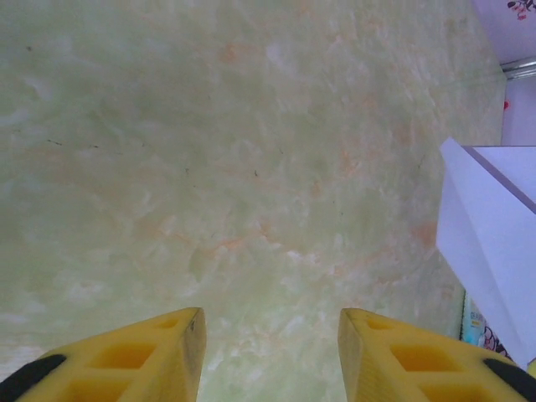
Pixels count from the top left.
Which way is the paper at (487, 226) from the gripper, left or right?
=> right
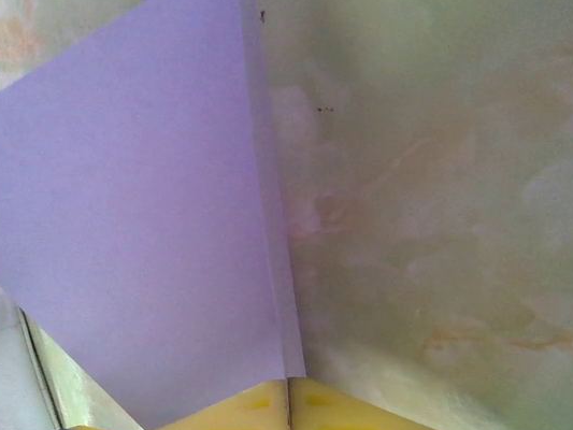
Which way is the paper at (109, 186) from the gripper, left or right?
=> left
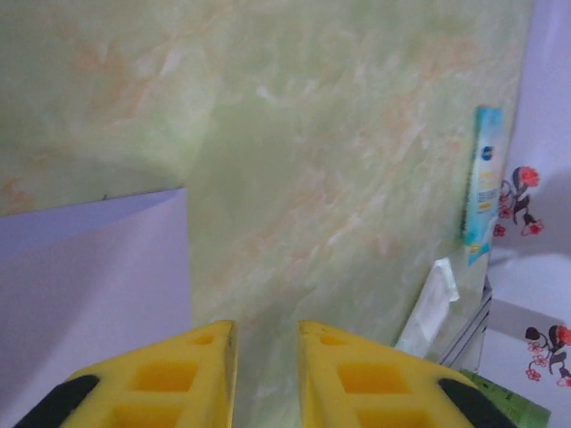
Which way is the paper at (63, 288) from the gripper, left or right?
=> left
